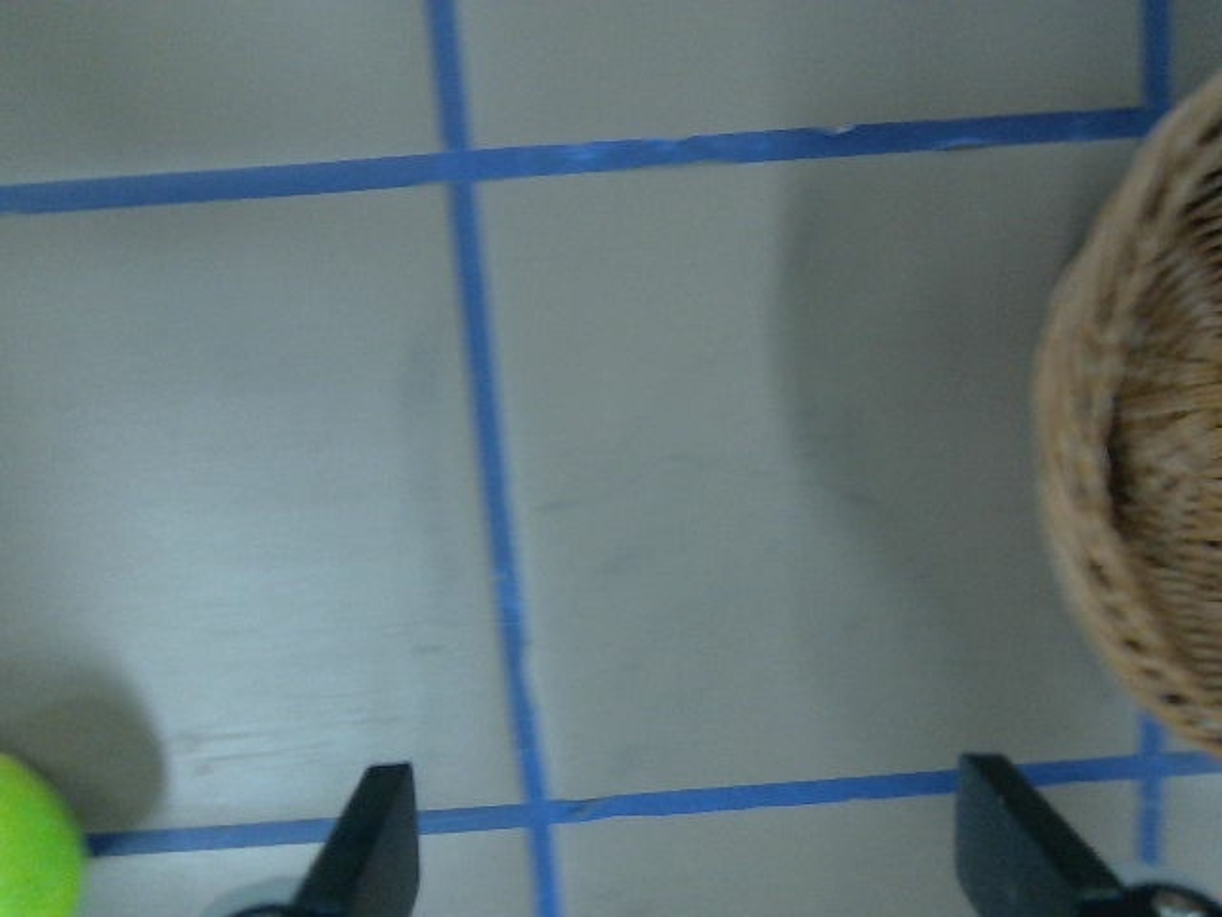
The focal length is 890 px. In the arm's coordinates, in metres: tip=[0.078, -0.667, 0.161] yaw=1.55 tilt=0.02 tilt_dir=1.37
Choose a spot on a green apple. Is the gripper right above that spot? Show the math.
Green apple: pixel (41, 835)
Where the gripper would land: (642, 568)
Error right in the picture ≈ -0.208 m
Error up in the picture ≈ -0.082 m
Picture right, in the arm's axes = (cos(yaw), sin(yaw)) = (cos(1.55), sin(1.55)) = (0.021, 1.000)
Picture up, in the arm's axes = (-sin(yaw), cos(yaw)) = (-1.000, 0.021)
Move = error right × picture right + error up × picture up = -0.208 × (0.021, 1.000) + (-0.082) × (-1.000, 0.021) = (0.078, -0.210) m
Goal = tip + move = (0.078, -0.667) + (0.078, -0.210) = (0.156, -0.877) m
Distance to move = √(0.078² + (-0.210)²) = 0.224 m
Lined up (within 0.02 m)? 0.224 ≥ 0.02, so no
